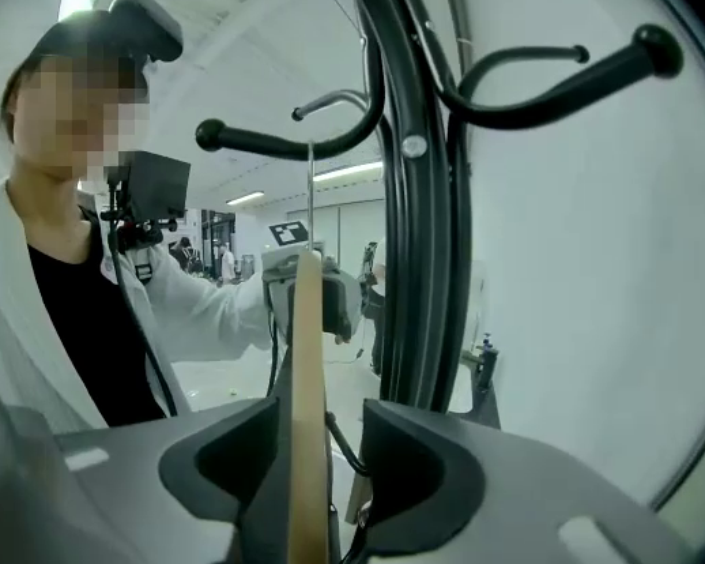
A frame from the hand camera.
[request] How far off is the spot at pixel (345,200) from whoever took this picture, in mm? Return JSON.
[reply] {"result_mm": 5003}
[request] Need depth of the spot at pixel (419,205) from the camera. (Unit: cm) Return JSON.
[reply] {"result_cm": 10.9}
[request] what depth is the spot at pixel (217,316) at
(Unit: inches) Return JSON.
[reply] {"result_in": 14.2}
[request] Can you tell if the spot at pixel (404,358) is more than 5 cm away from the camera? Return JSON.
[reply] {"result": true}
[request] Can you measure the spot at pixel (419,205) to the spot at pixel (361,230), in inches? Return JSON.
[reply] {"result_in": 197.1}
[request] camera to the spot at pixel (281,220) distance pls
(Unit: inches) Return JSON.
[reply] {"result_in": 228.5}
